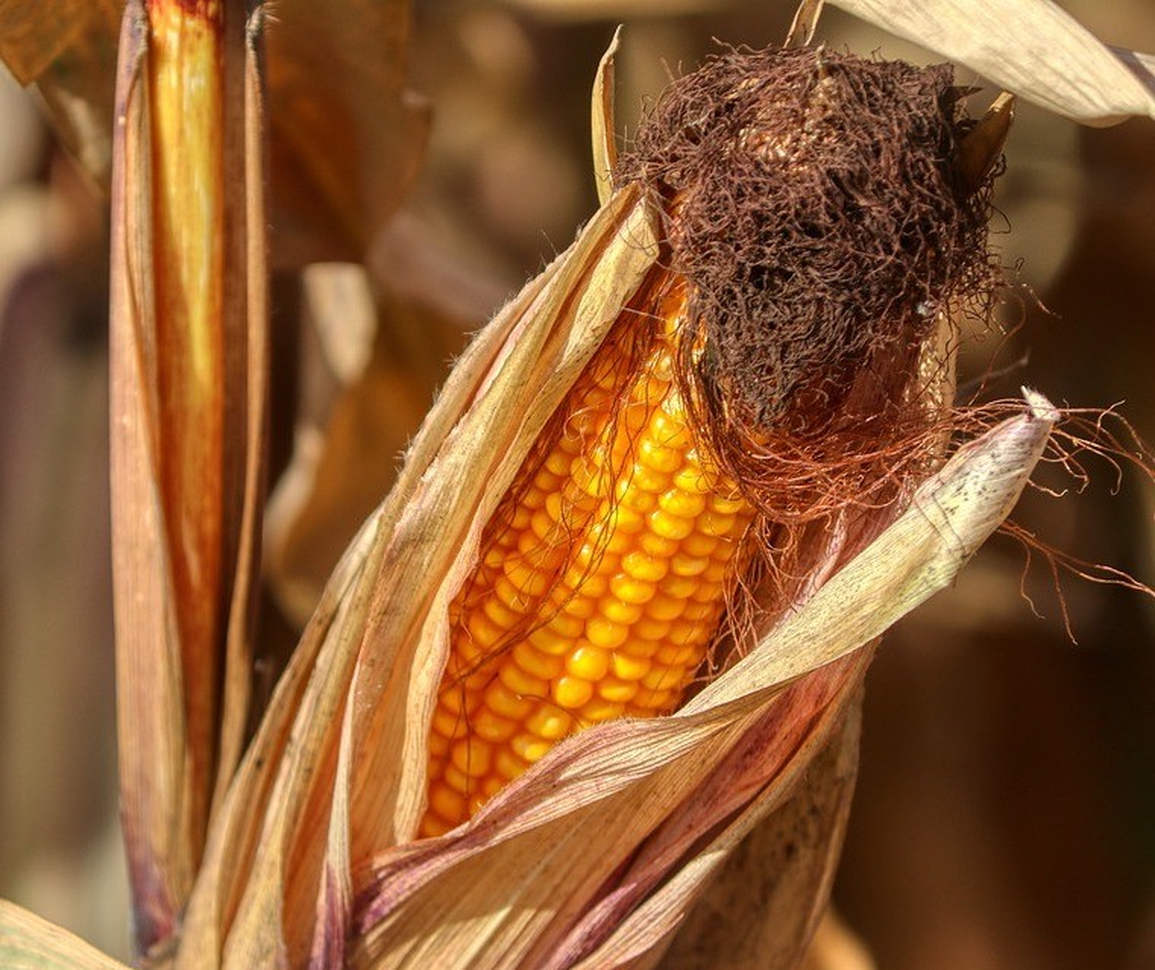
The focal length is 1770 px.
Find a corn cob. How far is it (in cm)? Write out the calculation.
Position in the image: (718, 396)
Edges: (433, 834), (918, 69)
Size in pixels = √((918 − 433)² + (834 − 69)²) = 906 px
Actual size ≈ 15.5 cm
Depth = focal length × actual size ÷ size in pixels = 1770 × 15.5 ÷ 906 = 30.3 cm
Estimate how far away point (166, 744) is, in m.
0.356
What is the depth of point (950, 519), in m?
0.283
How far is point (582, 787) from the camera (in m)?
0.303
